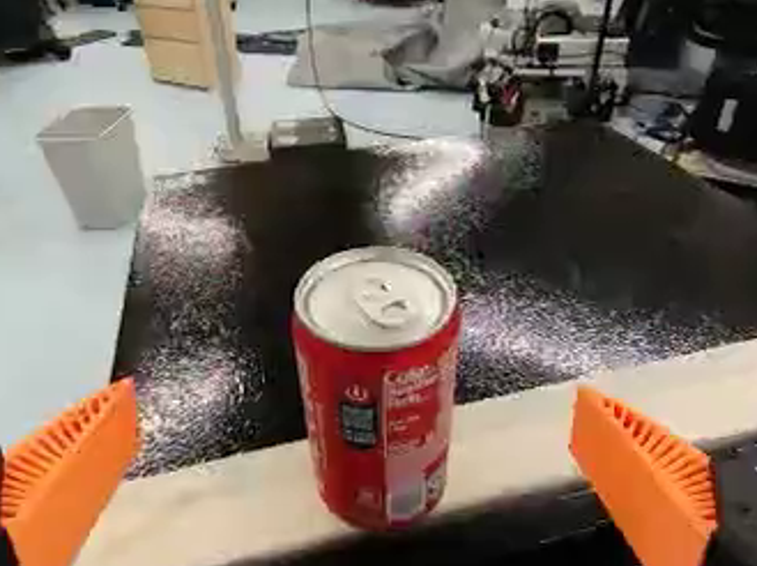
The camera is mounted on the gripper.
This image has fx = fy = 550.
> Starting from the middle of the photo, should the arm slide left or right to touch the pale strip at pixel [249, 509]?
Left
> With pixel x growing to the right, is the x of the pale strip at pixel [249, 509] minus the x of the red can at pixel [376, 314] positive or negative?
Negative
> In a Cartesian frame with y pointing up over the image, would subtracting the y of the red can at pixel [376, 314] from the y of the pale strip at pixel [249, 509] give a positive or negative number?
Negative
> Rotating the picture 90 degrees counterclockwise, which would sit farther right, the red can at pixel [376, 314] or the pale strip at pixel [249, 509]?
The pale strip
